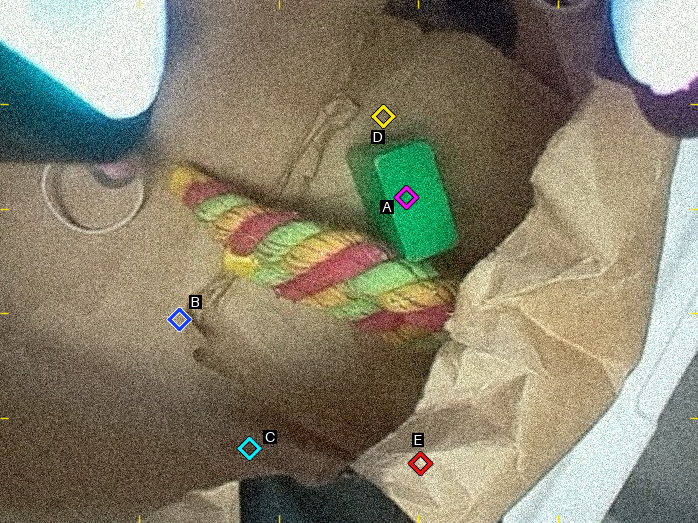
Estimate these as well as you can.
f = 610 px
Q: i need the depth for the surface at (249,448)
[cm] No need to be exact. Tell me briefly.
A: About 22 cm.
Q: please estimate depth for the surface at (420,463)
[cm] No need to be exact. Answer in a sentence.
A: Its depth is about 11 cm.
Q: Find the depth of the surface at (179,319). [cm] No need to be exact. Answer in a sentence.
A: I'd estimate 22 cm.
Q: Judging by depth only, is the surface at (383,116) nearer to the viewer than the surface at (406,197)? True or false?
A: False.
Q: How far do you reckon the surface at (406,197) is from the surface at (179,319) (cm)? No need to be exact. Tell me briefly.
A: Approximately 11 cm.
